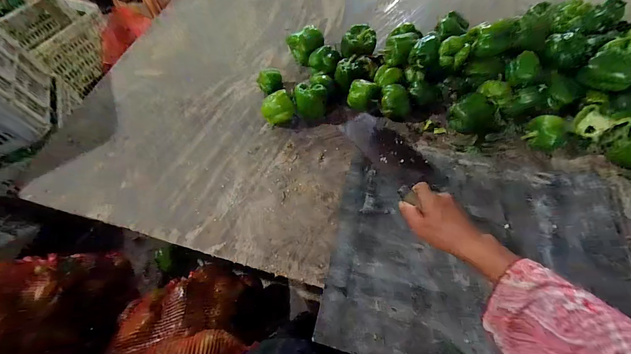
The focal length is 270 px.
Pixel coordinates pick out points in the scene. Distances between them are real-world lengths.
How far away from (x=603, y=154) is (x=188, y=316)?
0.866 metres

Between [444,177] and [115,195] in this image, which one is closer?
[444,177]

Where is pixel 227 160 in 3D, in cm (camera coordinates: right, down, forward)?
(-18.7, -3.6, 57.1)

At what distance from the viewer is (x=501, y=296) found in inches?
11.98

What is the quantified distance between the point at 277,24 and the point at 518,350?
0.905 m

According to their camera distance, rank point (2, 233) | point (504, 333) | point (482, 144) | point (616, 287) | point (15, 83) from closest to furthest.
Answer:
point (504, 333) → point (616, 287) → point (482, 144) → point (15, 83) → point (2, 233)

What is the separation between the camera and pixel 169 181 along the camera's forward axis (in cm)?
55.6

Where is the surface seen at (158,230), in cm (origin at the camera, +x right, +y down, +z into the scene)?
(-29.4, 10.0, 50.2)

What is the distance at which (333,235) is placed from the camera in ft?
1.550

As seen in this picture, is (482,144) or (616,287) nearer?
(616,287)

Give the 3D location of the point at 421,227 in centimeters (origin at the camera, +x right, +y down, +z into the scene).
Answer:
(15.4, 7.3, 38.7)

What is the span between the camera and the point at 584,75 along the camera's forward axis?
1.776ft

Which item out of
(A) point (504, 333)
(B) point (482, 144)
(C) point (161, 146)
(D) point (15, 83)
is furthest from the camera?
(D) point (15, 83)

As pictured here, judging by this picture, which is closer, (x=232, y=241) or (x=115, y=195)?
(x=232, y=241)

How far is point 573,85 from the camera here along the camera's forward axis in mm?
520

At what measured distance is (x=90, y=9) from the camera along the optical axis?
1101 mm

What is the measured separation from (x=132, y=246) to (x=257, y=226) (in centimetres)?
59.1

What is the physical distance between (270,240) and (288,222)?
45 mm

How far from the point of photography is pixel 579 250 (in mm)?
415

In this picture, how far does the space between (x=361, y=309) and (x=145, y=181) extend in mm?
495

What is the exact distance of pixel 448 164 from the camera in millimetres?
501

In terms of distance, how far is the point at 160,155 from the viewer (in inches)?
23.60

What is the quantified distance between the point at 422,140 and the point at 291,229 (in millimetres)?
323
